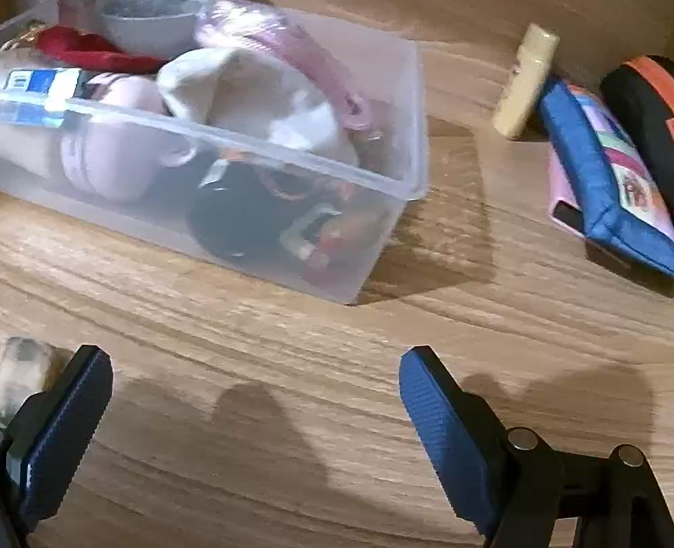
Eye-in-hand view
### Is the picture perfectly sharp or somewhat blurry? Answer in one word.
Blurry

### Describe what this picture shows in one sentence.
An open gripper with blue pads is over a wood-grain surface, with a clear plastic bin of assorted items behind it and a cream bottle and colorful pouches to the right.

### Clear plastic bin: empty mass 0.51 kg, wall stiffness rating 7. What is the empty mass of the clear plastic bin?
The clear plastic bin has an empty mass of 0.51 kg.

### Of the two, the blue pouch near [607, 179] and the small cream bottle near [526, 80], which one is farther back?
small cream bottle

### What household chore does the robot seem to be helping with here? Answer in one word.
Tidying

